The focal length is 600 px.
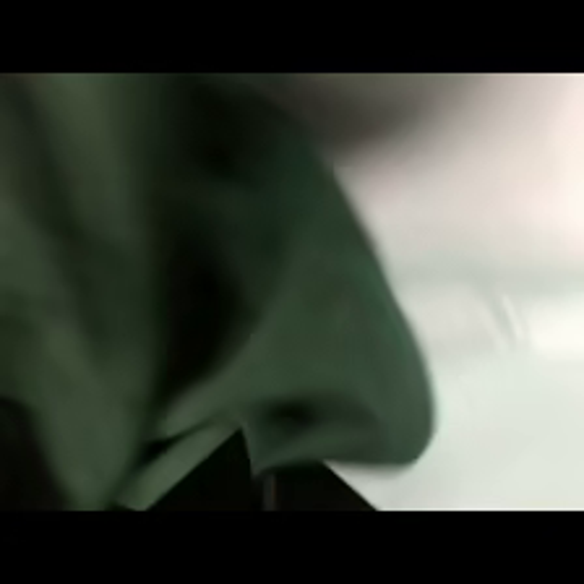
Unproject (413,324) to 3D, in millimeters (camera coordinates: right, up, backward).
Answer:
(57, 0, -214)

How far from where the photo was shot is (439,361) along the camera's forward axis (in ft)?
0.70

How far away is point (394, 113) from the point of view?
0.19 metres

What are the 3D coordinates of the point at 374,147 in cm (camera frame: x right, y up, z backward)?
(4.0, 5.9, -19.7)

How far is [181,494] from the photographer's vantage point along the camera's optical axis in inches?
5.40

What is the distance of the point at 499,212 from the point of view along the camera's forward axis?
0.607ft

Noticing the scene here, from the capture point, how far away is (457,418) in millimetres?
218

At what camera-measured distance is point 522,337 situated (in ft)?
0.65

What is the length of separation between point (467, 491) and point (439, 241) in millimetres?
95

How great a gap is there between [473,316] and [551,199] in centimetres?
4.6

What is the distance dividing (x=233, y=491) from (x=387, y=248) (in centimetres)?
11.0

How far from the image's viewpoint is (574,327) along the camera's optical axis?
7.36 inches

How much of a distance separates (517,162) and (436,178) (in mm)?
24

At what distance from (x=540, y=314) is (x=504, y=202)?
3.8cm

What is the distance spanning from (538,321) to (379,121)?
0.270 feet

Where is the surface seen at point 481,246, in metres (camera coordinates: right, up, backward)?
(0.073, 0.025, -0.193)

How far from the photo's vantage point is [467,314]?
0.671ft

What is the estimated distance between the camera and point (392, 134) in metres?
0.19
